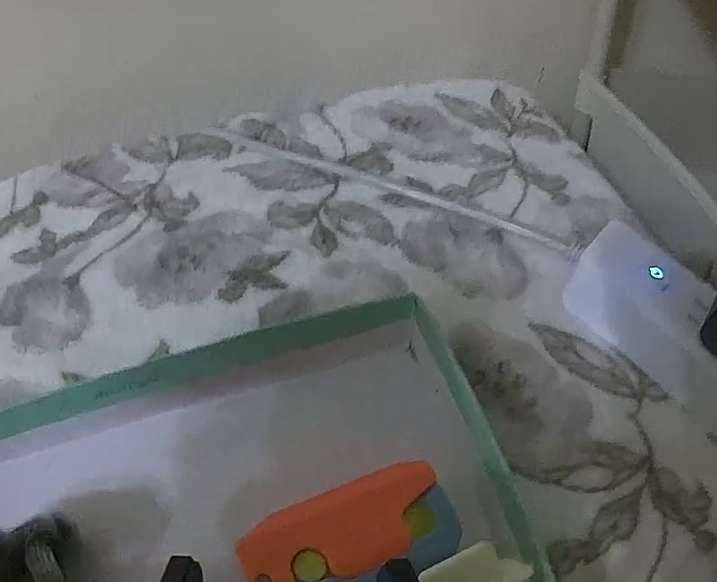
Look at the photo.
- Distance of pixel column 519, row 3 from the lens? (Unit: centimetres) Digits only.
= 36.1
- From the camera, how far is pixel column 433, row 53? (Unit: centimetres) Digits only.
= 37.5
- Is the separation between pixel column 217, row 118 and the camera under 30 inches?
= Yes.
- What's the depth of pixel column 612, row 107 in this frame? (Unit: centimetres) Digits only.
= 38.3
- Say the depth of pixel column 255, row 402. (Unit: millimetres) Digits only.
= 204
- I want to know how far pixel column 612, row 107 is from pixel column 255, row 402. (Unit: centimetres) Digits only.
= 35.5
